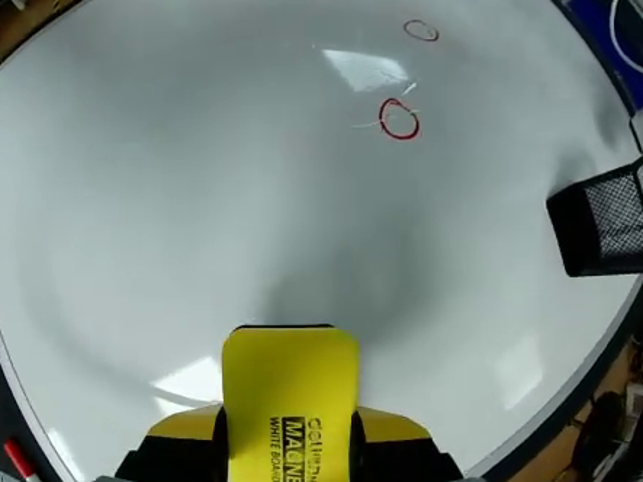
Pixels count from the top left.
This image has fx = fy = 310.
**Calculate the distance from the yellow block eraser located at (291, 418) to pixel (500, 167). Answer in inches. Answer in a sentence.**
My estimate is 8.7in.

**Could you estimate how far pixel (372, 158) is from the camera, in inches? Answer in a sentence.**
Pixel (372, 158) sits about 7.4in away.

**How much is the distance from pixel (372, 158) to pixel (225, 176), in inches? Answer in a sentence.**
It's about 3.6in.

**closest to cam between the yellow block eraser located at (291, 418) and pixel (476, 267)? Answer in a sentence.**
The yellow block eraser located at (291, 418) is closest.

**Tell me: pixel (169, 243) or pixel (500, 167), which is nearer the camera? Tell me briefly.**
Pixel (169, 243), I think.

